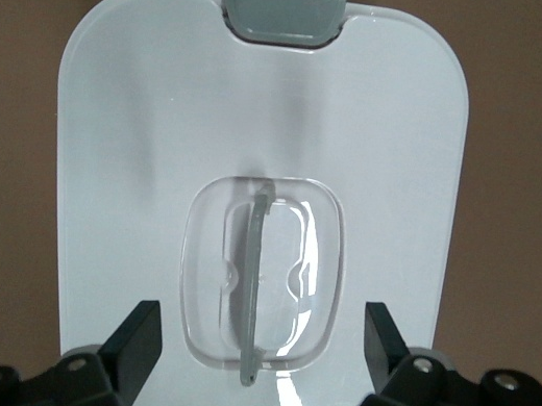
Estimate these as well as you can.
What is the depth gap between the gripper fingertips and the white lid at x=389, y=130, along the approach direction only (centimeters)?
7.9 centimeters
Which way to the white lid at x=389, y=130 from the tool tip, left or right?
Right
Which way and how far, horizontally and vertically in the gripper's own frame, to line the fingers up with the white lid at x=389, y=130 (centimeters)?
6.9 centimeters to the right and 8.2 centimeters up
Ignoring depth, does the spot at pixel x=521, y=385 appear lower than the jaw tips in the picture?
Yes
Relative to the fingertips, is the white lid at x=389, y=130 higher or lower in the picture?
Higher
